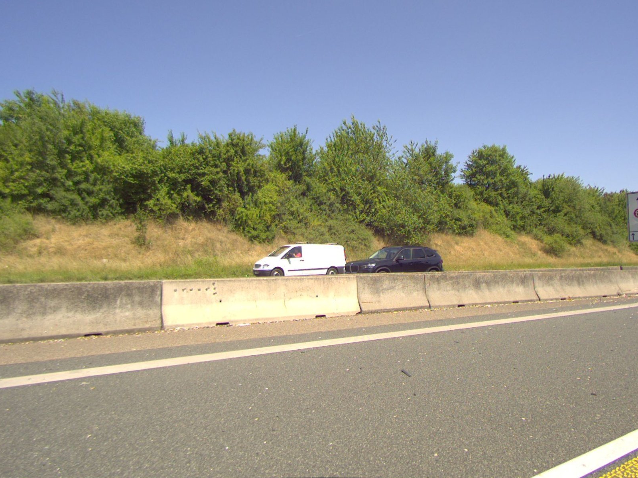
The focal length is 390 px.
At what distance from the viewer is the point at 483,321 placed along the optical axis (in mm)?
7624

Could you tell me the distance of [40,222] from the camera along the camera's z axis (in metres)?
25.8

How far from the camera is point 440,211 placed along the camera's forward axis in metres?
45.9

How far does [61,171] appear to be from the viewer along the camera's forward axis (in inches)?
1093

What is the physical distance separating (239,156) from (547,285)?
27866mm

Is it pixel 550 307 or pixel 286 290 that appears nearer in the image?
pixel 286 290

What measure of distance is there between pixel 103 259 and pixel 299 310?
18.2 m

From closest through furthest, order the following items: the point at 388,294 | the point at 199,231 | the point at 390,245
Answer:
the point at 388,294 → the point at 199,231 → the point at 390,245

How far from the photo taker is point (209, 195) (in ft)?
116

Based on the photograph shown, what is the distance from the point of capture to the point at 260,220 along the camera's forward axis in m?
32.9

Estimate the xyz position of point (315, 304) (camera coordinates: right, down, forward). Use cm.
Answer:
(-8, 129, 802)

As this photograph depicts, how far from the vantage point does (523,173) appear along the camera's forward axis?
61776mm

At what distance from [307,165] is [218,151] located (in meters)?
9.64

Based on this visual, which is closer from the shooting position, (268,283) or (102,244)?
(268,283)

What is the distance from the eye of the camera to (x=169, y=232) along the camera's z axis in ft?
95.6

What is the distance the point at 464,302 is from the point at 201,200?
26.0 metres

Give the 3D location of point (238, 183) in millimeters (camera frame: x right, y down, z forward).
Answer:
(-6901, -4608, 34023)

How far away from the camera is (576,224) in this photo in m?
58.8

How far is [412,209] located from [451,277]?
106ft

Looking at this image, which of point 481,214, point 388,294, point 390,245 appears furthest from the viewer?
point 481,214

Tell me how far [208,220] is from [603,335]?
29172 millimetres

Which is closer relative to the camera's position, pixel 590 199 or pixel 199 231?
pixel 199 231

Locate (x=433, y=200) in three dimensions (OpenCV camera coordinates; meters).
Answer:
(12.95, -4.15, 44.24)
